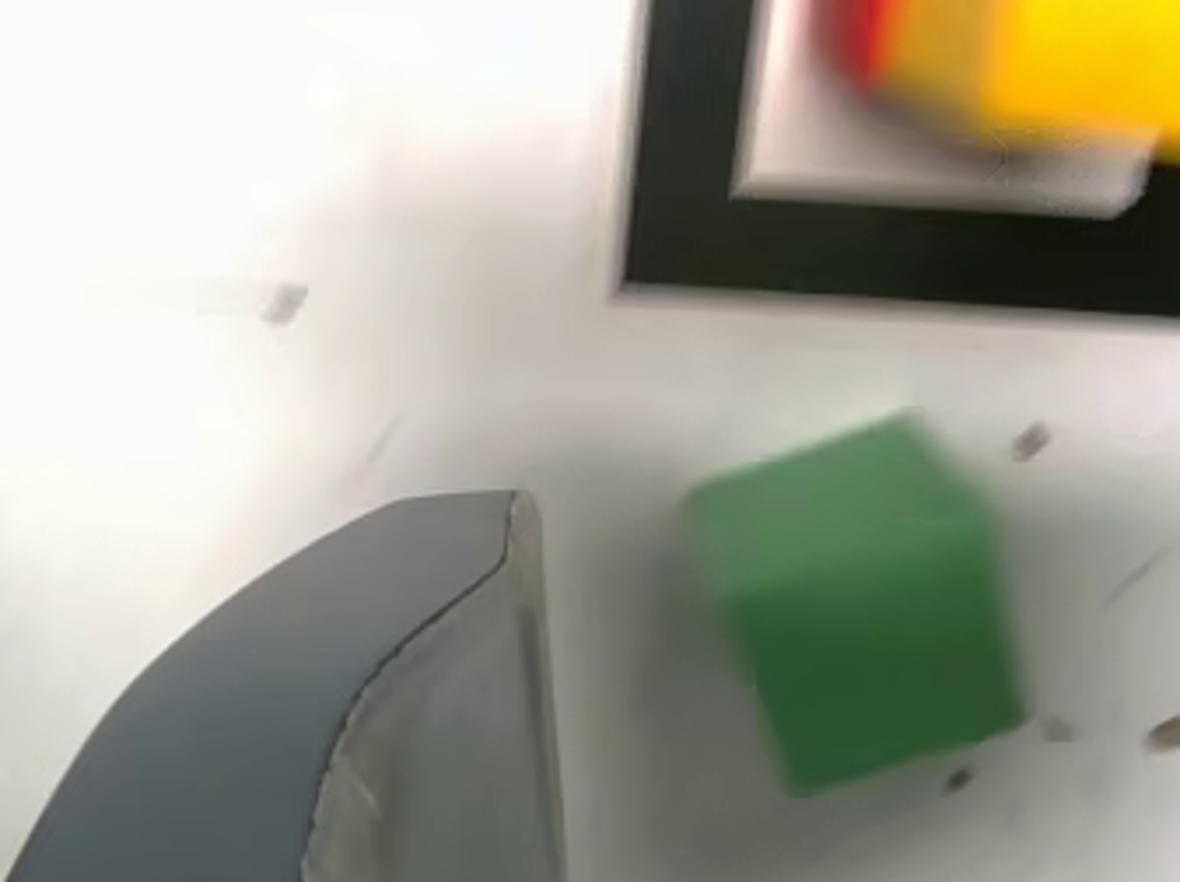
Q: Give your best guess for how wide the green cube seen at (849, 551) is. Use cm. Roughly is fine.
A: 4 cm
